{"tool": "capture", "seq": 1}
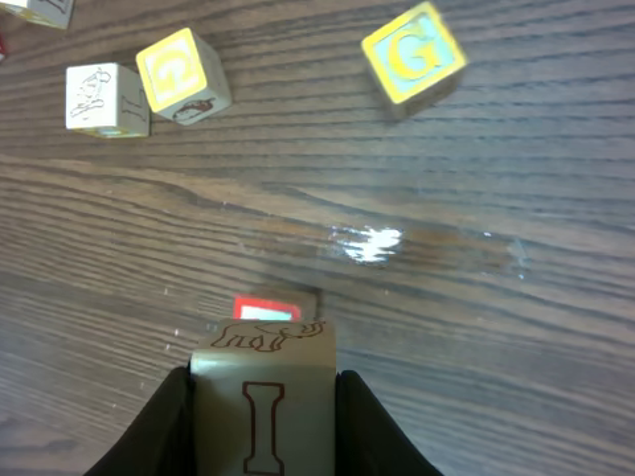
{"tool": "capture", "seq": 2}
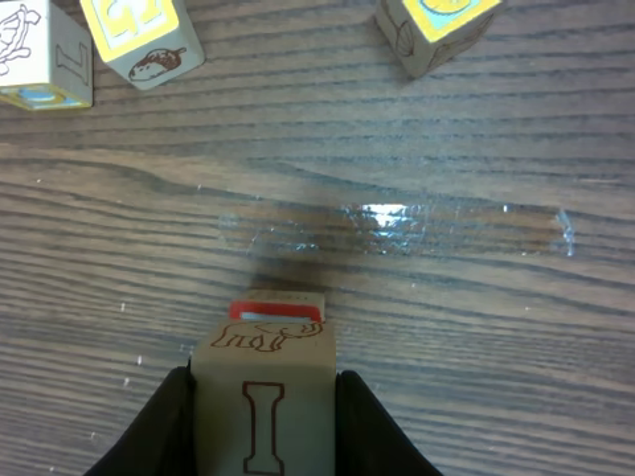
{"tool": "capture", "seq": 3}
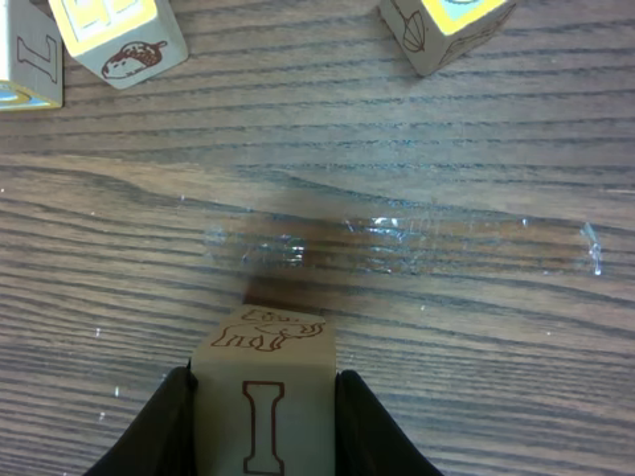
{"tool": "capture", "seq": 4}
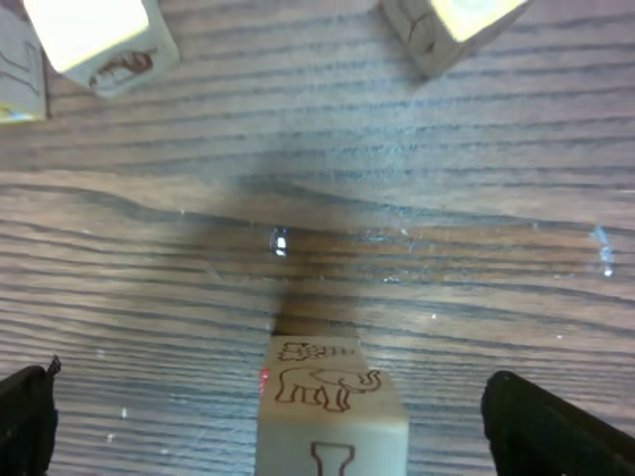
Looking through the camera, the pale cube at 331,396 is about 0.09 metres away.
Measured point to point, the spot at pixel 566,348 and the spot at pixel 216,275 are 0.12 metres apart.
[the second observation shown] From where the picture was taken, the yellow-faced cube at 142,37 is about 0.14 metres away.
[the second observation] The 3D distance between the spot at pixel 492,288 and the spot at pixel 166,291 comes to 0.13 metres.
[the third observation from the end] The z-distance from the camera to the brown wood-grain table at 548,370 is 0.16 metres.
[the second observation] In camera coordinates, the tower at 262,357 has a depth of 0.08 metres.
